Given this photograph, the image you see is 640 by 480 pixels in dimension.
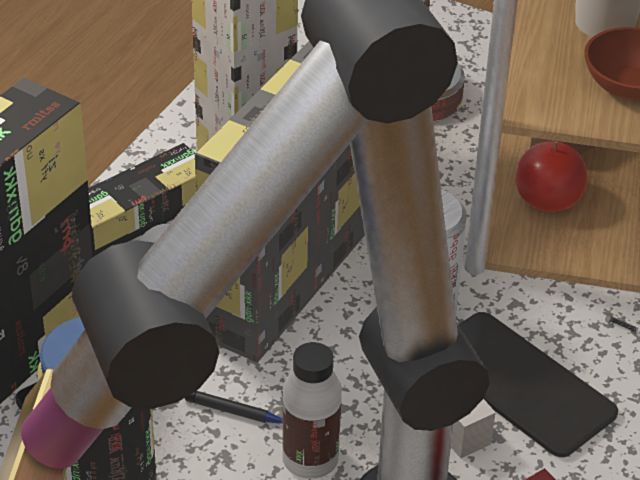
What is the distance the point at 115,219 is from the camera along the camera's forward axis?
58.25 inches

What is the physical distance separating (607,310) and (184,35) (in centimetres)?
153.1

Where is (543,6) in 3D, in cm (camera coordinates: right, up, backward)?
(20.0, 20.8, -151.2)

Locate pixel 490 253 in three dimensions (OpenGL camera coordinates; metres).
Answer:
(0.151, -0.012, -1.496)

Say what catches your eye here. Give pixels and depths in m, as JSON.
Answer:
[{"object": "phone", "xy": [536, 389], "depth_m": 1.376}]

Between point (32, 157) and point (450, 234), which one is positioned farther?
point (450, 234)

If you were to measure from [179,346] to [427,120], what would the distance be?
0.195 m

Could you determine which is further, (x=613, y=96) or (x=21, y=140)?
(x=613, y=96)

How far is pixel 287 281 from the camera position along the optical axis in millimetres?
1395

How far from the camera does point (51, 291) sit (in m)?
1.360

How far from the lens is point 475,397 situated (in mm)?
1144

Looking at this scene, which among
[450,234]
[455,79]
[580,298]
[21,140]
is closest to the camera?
[21,140]

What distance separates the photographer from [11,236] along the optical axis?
4.199 ft

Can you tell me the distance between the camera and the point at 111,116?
268.8 centimetres

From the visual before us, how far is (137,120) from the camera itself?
2.682 m

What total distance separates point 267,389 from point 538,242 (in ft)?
0.968

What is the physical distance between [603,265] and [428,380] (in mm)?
421

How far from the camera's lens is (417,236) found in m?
1.034
